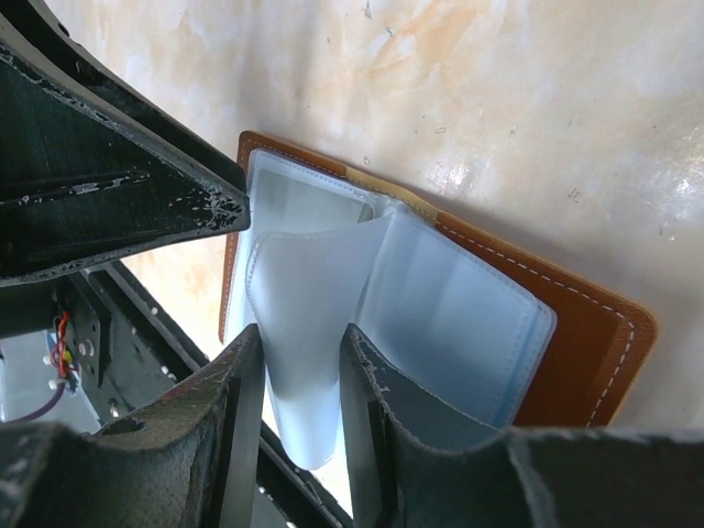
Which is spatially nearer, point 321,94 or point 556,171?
point 556,171

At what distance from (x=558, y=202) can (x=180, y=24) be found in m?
0.194

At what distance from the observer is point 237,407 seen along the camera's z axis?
0.087 metres

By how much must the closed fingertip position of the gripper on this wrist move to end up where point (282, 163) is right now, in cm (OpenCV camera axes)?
(-1.1, -5.9, 2.9)

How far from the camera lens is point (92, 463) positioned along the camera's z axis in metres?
0.037

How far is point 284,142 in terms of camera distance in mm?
182

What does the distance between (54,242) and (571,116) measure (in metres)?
0.149

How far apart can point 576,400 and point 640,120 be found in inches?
2.63

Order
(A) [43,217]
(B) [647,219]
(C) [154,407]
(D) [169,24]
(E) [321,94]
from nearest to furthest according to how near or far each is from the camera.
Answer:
(C) [154,407] → (B) [647,219] → (A) [43,217] → (E) [321,94] → (D) [169,24]

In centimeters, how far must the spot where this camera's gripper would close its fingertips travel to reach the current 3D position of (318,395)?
2.0

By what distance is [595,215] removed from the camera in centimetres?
11.6

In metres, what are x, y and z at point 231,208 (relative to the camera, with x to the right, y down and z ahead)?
(-0.041, -0.019, 0.158)

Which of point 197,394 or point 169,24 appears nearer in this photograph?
point 197,394

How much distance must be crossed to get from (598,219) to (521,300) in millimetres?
26

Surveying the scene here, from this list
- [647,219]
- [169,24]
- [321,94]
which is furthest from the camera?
[169,24]

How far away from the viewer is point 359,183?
0.527ft

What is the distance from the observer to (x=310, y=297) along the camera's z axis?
0.435ft

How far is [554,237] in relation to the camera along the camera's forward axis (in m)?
0.123

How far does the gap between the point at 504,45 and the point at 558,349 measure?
7.8 centimetres

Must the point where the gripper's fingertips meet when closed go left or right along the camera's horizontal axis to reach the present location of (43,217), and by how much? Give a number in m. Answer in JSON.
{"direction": "left", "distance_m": 0.077}

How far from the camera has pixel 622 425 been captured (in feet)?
0.389

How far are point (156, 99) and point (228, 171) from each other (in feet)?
0.362

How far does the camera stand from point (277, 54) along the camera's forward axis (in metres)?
0.180

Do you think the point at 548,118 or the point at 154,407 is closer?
the point at 154,407

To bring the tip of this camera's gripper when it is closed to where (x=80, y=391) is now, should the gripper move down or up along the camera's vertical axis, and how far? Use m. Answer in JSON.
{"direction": "down", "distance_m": 0.090}

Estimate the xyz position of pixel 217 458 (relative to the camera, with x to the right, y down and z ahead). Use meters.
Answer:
(-0.020, 0.029, 0.070)

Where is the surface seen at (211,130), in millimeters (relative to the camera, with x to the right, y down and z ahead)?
(-65, -62, 216)
